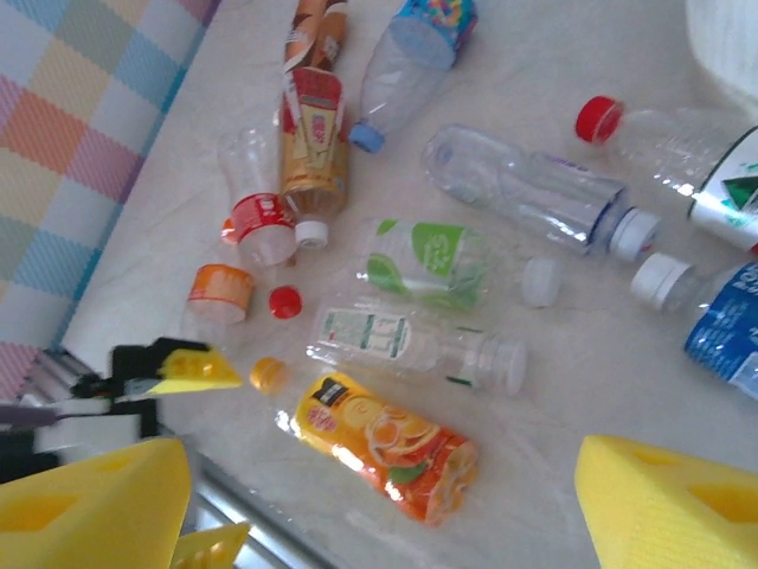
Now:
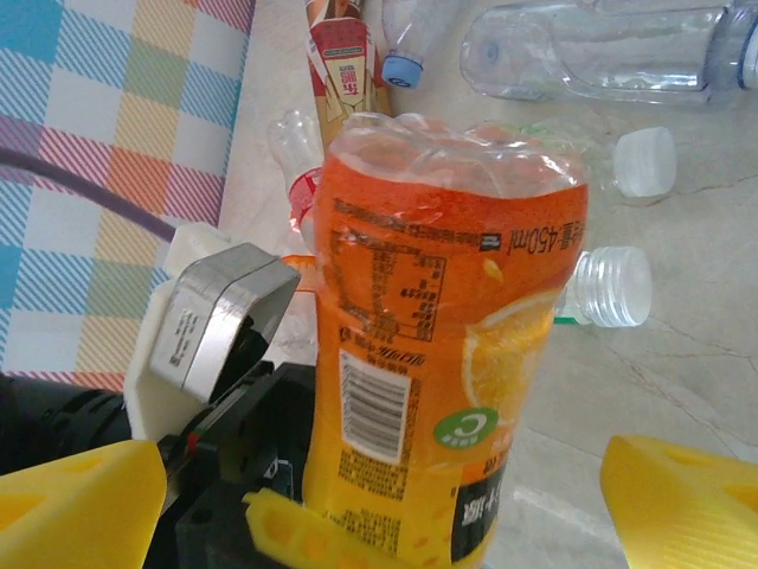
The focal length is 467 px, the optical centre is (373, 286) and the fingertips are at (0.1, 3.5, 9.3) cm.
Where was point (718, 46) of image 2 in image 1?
[602, 220]
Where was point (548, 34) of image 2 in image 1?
[496, 165]
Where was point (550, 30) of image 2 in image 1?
[498, 162]
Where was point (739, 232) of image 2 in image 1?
[586, 344]
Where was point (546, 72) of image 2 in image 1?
[484, 187]
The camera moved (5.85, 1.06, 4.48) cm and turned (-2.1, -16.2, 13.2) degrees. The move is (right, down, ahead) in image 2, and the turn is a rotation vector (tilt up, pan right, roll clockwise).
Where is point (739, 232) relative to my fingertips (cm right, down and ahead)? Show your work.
Match in image 1: (586, 344)
Lens distortion: small
With the camera's turn undone = (586, 344) rotated by (2.1, 16.2, -13.2) degrees = (781, 259)
Shift in x = 781 - 739 = 42 px
Pixels from centre = 781 - 373 = 408 px
Depth = (focal length * move right - pixels from centre * move ahead) / shift = (467 * 5.85 - 408 * 4.48) / 42 = (2731.95 - 1827.84) / 42 = 904.11 / 42 = 21.5 cm
Right of the camera: about 17.1 cm
Down from the camera: about -2.5 cm
Offset = (right, down, depth) - fingertips = (17.1, -2.5, 21.5) - (0.1, 3.5, 9.3) = (17.0, -6.0, 12.2) cm
Between the fingers? no
